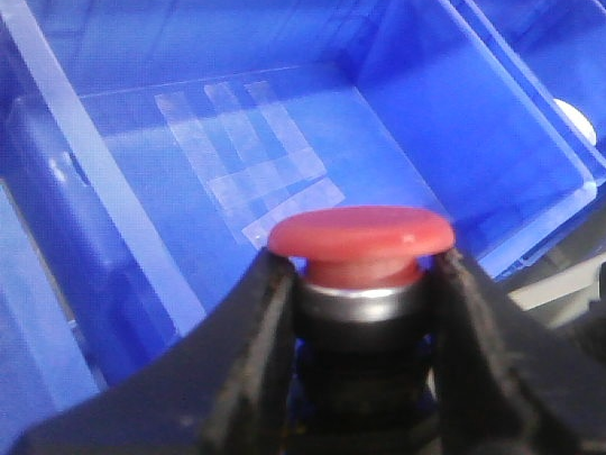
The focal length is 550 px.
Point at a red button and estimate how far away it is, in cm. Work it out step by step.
Location: (357, 246)
Edge pixels: (268, 247), (451, 247)
Apparent span = 451 - 268 = 183 px
True span ≈ 3.8 cm
Distance = focal length × true span / apparent span = 550 × 3.8 / 183 = 11.4 cm
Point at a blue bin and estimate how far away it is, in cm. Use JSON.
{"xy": [205, 90], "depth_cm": 55.1}
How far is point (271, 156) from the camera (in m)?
0.552
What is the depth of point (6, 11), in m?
0.286
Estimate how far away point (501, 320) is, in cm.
9.0
